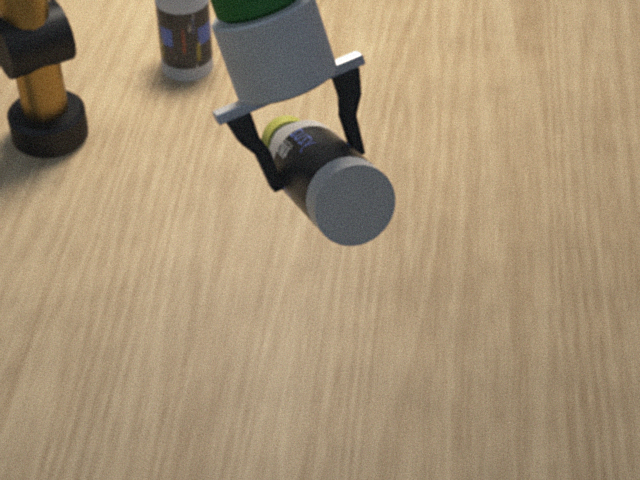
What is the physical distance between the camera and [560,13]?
4.454 feet

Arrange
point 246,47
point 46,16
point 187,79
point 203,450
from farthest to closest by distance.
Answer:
point 187,79, point 46,16, point 203,450, point 246,47

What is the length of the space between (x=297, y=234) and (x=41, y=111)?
0.897 feet

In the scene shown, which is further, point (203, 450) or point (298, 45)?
point (203, 450)

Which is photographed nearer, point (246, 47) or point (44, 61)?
point (246, 47)

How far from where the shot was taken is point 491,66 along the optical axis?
50.59 inches

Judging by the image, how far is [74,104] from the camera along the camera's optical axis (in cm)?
118.0

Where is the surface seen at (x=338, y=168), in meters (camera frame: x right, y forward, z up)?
(0.010, 0.629, 0.037)

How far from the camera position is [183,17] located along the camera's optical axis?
1212mm

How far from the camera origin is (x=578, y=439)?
93.4cm

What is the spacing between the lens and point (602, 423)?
0.945 meters

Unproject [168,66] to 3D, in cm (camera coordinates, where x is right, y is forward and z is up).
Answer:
(-15.6, 126.0, 17.9)

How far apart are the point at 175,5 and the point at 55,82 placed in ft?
0.486

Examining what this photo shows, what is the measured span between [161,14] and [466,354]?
477mm

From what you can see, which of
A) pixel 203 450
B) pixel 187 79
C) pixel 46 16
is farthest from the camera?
pixel 187 79

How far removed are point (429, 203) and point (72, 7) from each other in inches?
19.68

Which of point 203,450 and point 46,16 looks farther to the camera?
point 46,16

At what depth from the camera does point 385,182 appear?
0.637 meters

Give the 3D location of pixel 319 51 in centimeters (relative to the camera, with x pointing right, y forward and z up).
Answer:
(0.0, 64.5, 9.9)

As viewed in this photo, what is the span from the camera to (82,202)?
113.0cm

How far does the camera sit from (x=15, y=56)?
1.090m

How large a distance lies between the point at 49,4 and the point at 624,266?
0.566 metres

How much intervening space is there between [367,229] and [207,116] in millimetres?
607
